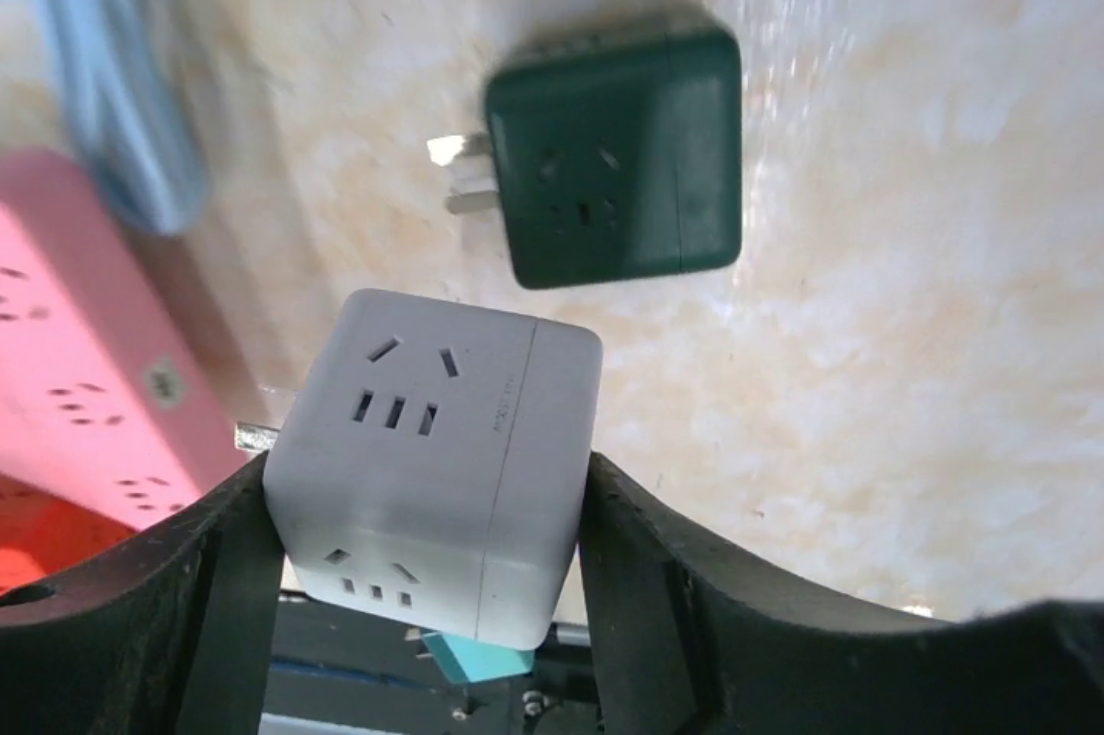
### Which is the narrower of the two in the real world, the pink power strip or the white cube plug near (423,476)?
the white cube plug

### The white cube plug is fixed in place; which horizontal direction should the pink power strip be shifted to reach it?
right

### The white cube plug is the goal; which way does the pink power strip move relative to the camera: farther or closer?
closer

